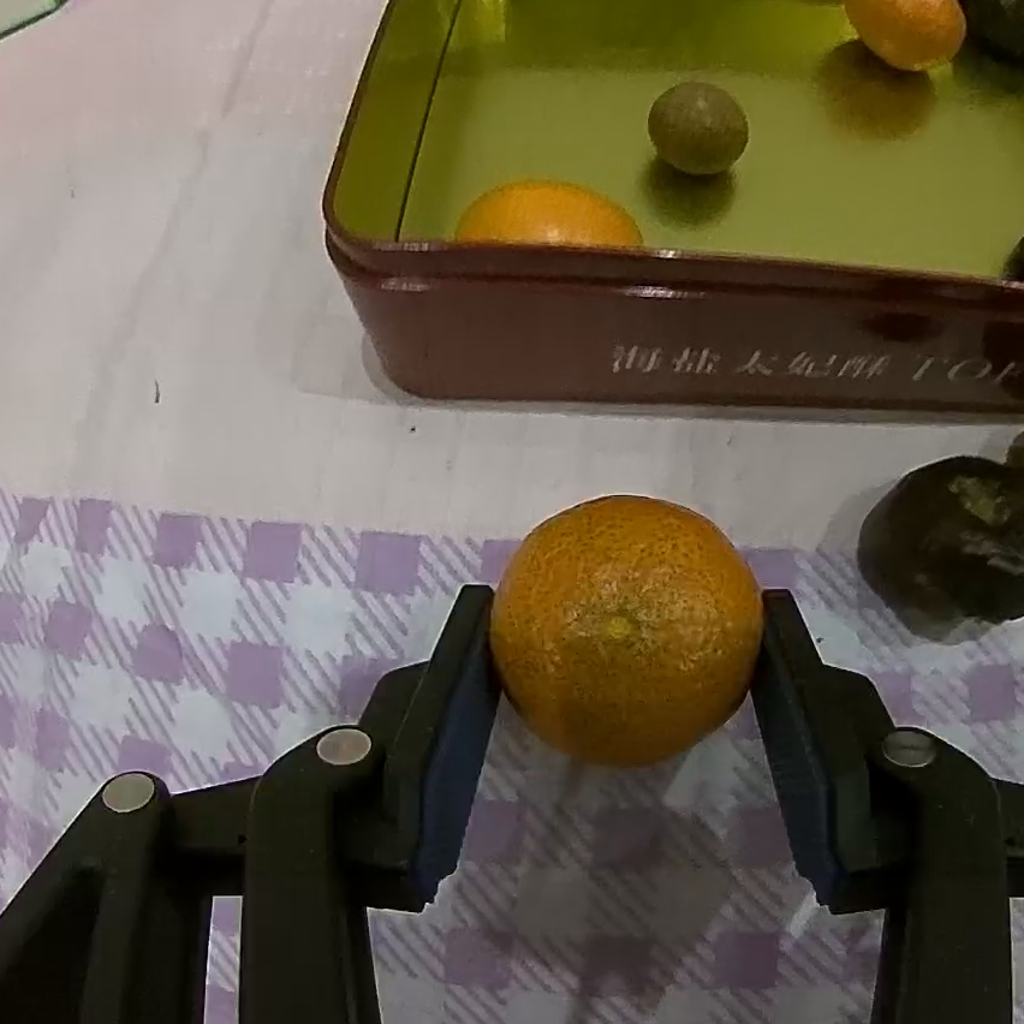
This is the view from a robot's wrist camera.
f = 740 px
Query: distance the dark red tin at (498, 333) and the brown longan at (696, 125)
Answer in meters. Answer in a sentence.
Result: The distance separating the dark red tin at (498, 333) and the brown longan at (696, 125) is roughly 0.078 m.
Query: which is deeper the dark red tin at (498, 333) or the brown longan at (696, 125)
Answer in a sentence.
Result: Comparing the dark red tin at (498, 333) with the brown longan at (696, 125), the object at greater depth is the brown longan.
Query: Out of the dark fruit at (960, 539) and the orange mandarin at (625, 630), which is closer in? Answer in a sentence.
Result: Depth-wise, of the dark fruit at (960, 539) and the orange mandarin at (625, 630), the nearer is the orange mandarin.
